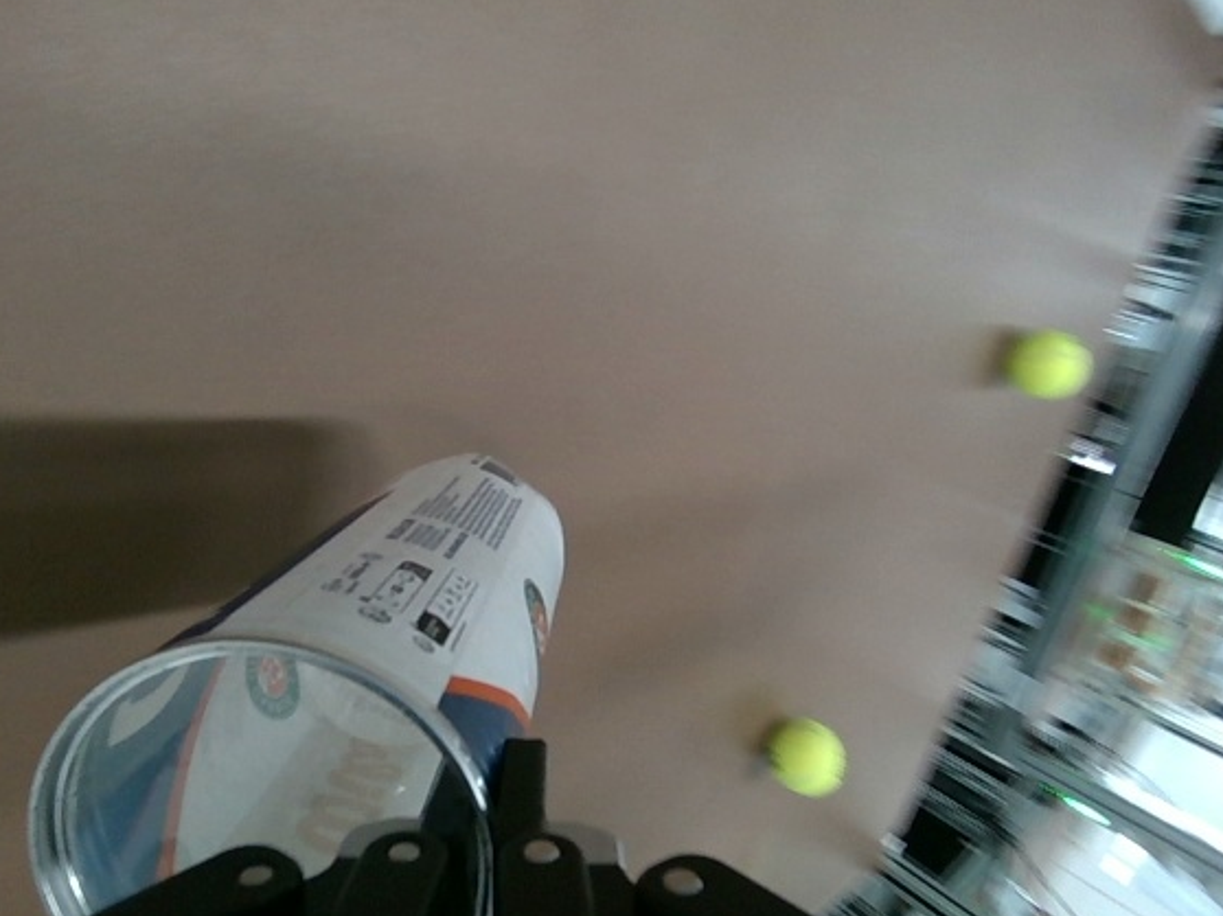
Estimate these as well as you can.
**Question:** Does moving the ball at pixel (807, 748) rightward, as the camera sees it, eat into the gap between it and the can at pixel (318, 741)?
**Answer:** no

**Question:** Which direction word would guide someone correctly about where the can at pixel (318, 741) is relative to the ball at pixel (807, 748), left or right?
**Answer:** left

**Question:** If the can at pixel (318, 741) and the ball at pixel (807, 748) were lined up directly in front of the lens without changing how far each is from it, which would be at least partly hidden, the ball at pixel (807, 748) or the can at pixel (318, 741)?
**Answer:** the ball

